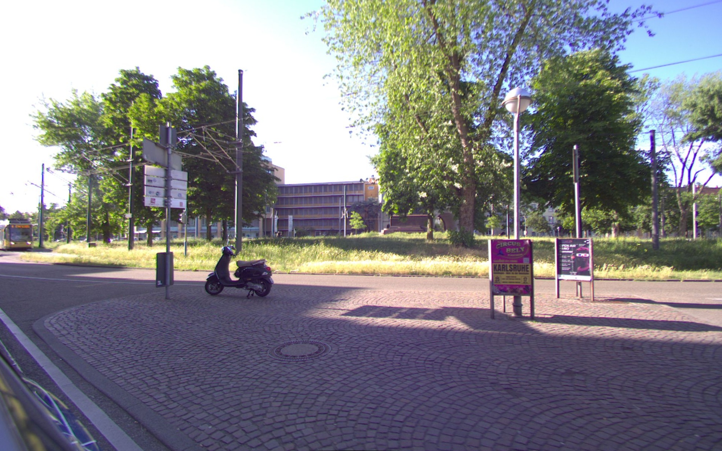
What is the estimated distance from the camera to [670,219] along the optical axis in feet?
214

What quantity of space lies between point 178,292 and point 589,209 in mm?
29336

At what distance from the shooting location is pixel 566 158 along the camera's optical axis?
25.6 meters

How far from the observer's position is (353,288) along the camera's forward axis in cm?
1104

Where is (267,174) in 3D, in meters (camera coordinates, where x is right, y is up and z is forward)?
(-6.85, 3.75, 29.36)

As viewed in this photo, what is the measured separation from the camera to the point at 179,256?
23832 mm

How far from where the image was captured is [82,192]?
37.0 m

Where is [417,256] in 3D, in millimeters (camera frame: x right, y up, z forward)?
(3170, -1632, 19227)

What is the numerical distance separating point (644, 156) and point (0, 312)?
104 ft

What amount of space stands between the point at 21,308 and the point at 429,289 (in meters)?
9.68

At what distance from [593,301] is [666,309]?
119cm

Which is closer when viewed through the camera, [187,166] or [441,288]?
[441,288]

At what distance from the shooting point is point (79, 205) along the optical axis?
3802 centimetres

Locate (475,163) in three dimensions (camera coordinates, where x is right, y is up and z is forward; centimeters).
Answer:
(618, 305, 1938)

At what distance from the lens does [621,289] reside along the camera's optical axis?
10243mm

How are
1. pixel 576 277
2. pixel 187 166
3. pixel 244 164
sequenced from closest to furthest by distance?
1. pixel 576 277
2. pixel 244 164
3. pixel 187 166

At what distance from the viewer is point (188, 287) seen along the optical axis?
11165 mm

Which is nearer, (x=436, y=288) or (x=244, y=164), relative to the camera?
(x=436, y=288)

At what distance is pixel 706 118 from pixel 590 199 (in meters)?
12.2

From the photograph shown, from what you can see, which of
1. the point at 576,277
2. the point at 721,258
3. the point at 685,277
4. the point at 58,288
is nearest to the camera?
the point at 576,277

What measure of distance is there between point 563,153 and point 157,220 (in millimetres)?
33225

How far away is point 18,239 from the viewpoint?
137ft

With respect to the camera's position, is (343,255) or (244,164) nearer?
(343,255)
